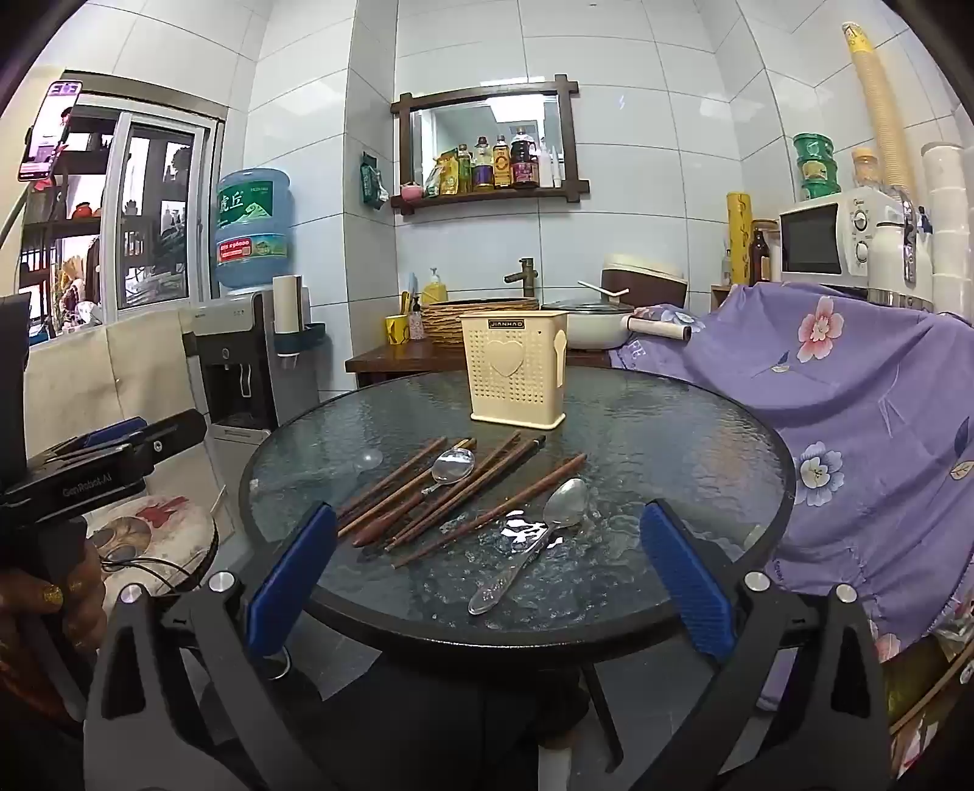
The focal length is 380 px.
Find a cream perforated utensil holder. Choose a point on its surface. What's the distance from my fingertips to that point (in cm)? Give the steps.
Where the fingertips would meet: at (489, 495), depth ~ 12.9 cm
Cream perforated utensil holder: at (515, 350), depth ~ 49.7 cm
Ahead = object depth - fingertip depth = 49.7 - 12.9 = 36.8 cm
Right of the fingertips ~ 3.8 cm
Down from the fingertips ~ -9.3 cm
Straight-line distance = sqrt(ahead**2 + right**2 + down**2) = sqrt(36.8**2 + 3.8**2 + (-9.3)**2) = 38.1 cm
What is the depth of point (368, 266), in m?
1.25
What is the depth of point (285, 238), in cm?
103.0
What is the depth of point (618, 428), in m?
0.50
